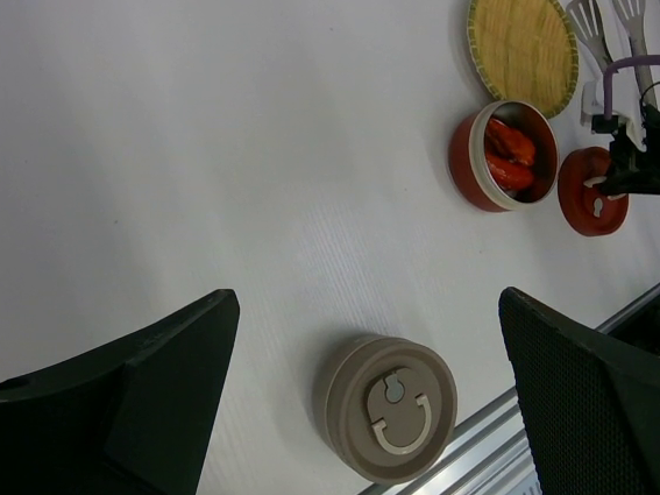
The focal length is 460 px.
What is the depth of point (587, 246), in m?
0.585
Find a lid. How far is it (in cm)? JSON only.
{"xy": [390, 408], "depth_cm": 36.6}
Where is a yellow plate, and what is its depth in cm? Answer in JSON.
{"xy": [522, 36], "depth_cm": 54.6}
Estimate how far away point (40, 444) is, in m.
0.062
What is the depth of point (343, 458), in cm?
35.5
